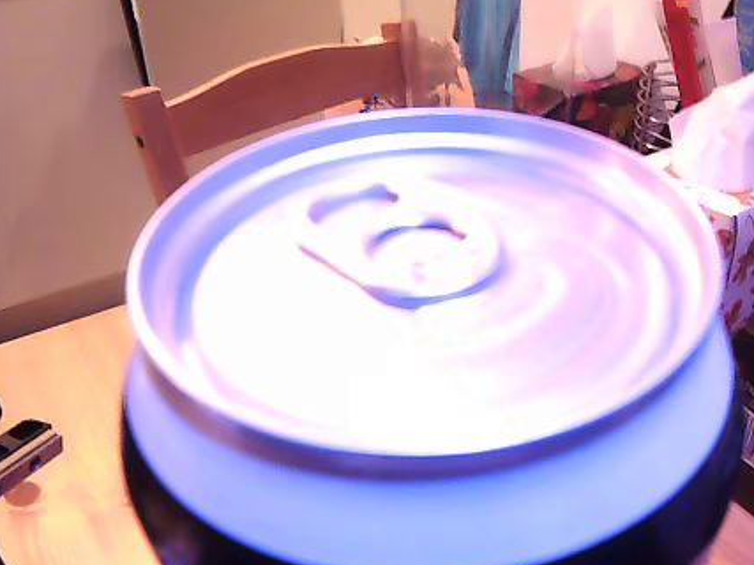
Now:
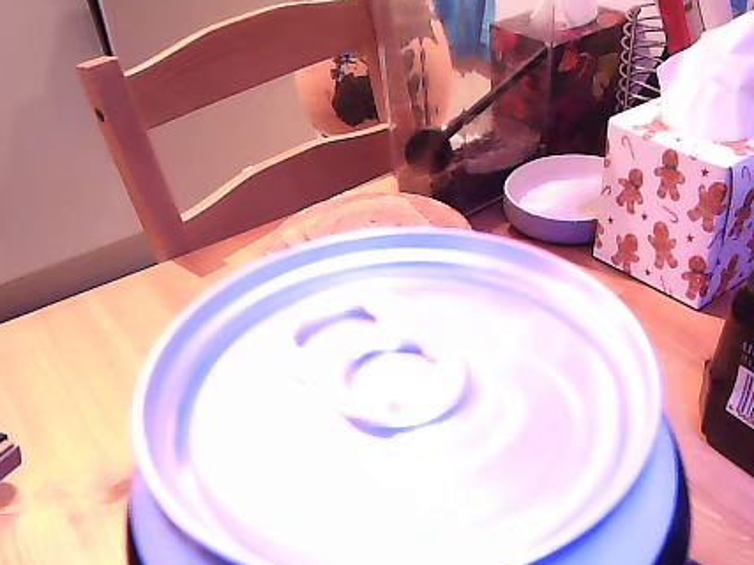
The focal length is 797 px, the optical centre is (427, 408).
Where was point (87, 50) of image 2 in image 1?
[127, 83]
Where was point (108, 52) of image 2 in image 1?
[148, 85]
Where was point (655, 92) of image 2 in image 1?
[667, 143]
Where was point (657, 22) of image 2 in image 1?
[672, 77]
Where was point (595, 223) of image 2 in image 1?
hidden
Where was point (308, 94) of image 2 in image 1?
hidden
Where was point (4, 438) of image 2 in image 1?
[48, 428]
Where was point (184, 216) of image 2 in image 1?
hidden
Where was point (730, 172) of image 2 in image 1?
[734, 220]
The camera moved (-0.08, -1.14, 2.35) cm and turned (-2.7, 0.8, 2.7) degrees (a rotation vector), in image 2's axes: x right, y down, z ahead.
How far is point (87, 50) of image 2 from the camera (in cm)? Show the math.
Match in image 1: (127, 83)
Lens distortion: small
Without the rotation = (127, 83) rotated by (2.7, -0.8, -2.7) degrees = (92, 52)
Shift in x = 92 - 87 = 5 px, too small to triangulate
Depth ≈ 166.6 cm
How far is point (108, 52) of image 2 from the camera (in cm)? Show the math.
Match in image 1: (148, 85)
Lens distortion: small
Without the rotation = (148, 85) rotated by (2.7, -0.8, -2.7) degrees = (113, 53)
Shift in x = 113 - 108 = 5 px, too small to triangulate
Depth ≈ 168.2 cm
